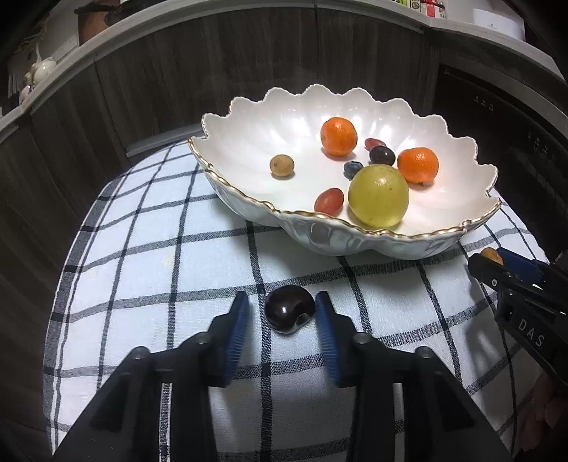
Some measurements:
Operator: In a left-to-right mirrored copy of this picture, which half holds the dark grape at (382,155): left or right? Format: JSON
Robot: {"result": "left"}
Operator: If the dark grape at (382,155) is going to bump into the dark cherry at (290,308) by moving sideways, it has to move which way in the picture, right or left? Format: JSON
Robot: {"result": "left"}
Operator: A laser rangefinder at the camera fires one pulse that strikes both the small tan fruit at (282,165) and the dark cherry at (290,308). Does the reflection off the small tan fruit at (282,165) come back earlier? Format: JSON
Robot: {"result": "no"}
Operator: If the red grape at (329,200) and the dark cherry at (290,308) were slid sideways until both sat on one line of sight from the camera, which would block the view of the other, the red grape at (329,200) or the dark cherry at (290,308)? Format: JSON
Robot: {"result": "the dark cherry"}
